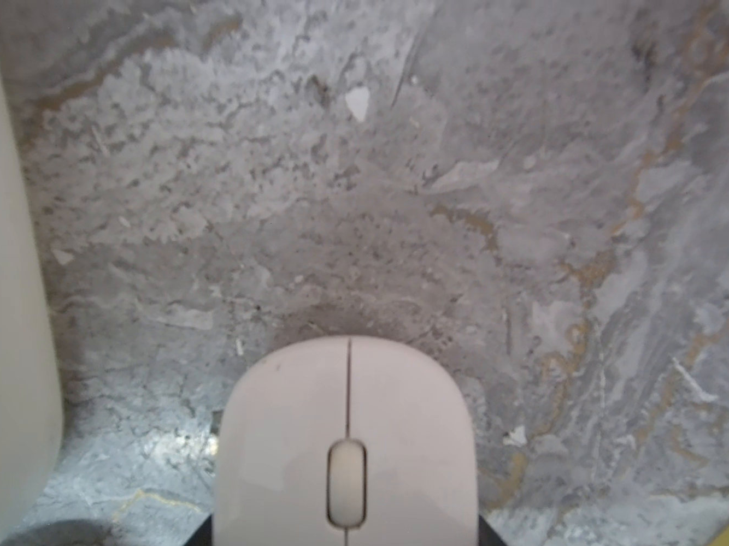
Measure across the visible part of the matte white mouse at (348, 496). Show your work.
True size ≈ 5.5 cm
Endpoints: (216, 496), (476, 496)
Apparent size = 476 - 216 = 260 px
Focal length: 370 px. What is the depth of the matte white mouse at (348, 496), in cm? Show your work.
Distance from the camera = focal length * true size / apparent size = 370 * 5.5 / 260 = 7.8 cm
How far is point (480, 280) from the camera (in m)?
0.09
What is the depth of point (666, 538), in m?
0.11
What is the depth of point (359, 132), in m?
0.08
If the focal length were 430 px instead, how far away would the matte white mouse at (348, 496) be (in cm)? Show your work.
Distance from the camera = focal length * true size / apparent size = 430 * 5.5 / 260 = 9.1 cm
